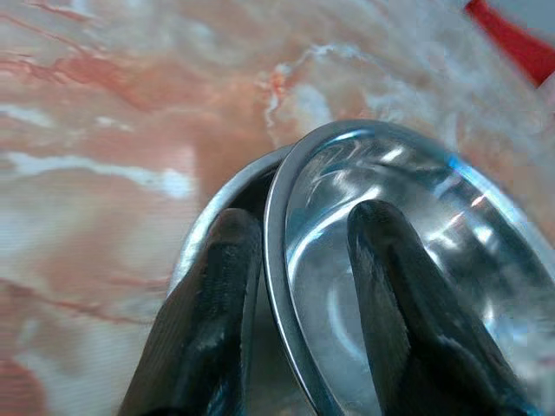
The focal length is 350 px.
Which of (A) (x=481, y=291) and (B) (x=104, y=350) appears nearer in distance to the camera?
(B) (x=104, y=350)

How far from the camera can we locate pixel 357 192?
16.6 centimetres

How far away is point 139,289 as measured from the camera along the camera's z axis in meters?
0.131

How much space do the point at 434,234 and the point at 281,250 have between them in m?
0.112

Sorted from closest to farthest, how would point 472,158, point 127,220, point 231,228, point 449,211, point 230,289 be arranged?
1. point 230,289
2. point 231,228
3. point 127,220
4. point 449,211
5. point 472,158

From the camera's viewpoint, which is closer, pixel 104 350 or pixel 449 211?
pixel 104 350

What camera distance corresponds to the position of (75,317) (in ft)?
0.387

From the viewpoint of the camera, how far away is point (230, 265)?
0.069 metres

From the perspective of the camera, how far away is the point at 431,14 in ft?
1.551

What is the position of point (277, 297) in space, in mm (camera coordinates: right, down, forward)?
(-1, 23, 89)

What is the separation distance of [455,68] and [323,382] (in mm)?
412

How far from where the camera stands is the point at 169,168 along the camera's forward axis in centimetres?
16.7

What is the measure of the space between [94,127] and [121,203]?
44 mm

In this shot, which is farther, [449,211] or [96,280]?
[449,211]

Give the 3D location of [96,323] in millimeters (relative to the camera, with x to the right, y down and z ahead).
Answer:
(-63, 40, 119)

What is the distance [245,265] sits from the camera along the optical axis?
72mm

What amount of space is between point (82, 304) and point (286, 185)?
0.082 m

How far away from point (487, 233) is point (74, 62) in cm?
22.6

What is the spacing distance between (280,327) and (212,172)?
10.7cm

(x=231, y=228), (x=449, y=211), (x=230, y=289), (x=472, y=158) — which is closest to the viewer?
(x=230, y=289)

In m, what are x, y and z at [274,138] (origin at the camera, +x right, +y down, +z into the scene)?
(-0.004, -0.041, 0.207)

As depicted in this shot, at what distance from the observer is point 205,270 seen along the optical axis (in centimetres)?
6.8

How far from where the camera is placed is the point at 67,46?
0.188 meters
